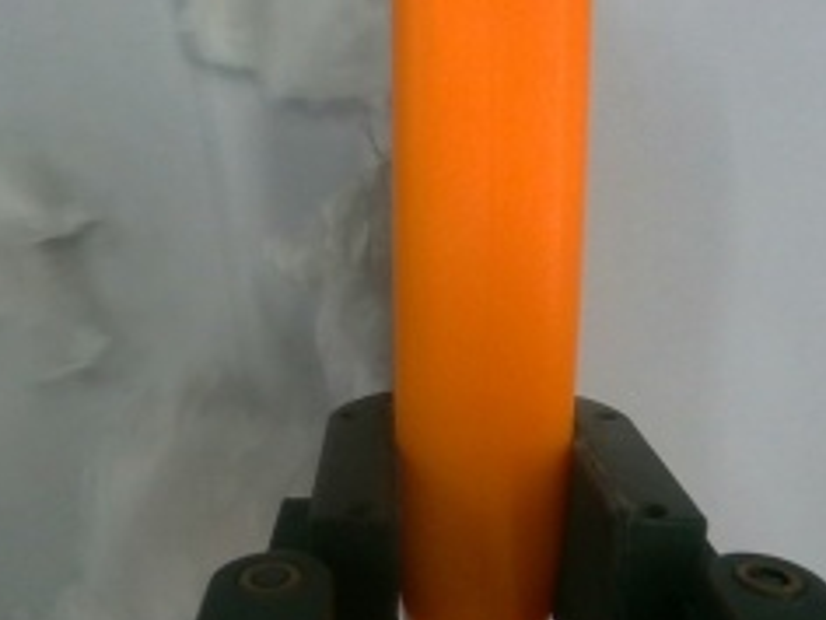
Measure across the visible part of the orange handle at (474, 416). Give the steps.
Physical size ~ 2.1 cm
Edges: (393, 416), (572, 416)
Apparent size = 572 - 393 = 179 px
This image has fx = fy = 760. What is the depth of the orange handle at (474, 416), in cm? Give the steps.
Depth = focal length * physical size / apparent size = 760 * 2.1 / 179 = 8.9 cm
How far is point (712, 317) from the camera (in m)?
0.166
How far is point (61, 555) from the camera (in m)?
0.157
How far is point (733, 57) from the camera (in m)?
0.163
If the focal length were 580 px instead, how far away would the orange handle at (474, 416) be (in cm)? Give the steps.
Depth = focal length * physical size / apparent size = 580 * 2.1 / 179 = 6.8 cm
